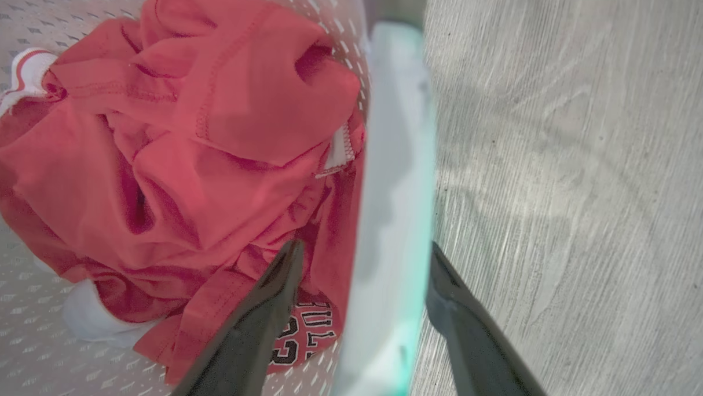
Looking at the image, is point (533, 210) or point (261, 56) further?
point (533, 210)

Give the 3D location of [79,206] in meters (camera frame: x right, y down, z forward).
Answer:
(-0.159, 0.005, 0.162)

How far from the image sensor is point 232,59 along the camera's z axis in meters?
0.107

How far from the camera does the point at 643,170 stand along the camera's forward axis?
172 mm

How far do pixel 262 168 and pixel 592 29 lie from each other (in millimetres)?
214

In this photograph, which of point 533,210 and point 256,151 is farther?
point 533,210

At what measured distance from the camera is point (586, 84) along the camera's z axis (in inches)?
6.76

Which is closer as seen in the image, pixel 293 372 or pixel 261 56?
pixel 261 56

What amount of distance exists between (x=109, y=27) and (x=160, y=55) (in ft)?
0.189

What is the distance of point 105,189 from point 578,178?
0.282 m

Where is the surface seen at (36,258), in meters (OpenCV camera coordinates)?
(-0.224, 0.043, 0.192)

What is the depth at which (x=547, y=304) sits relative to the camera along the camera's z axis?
0.193 meters

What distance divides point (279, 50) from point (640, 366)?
1.002ft

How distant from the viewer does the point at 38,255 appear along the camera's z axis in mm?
176

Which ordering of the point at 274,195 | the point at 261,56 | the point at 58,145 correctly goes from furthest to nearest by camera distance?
the point at 58,145 > the point at 274,195 > the point at 261,56

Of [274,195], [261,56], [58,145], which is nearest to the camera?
[261,56]

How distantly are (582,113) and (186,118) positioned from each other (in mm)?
222

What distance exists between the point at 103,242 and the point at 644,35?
1.127 ft

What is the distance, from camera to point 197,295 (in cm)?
15.9

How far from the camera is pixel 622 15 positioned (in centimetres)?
16.3

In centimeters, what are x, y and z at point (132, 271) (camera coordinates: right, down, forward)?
(-13.3, 4.5, 17.0)

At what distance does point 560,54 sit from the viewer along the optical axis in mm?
172

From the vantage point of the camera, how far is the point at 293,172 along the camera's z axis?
0.135 m
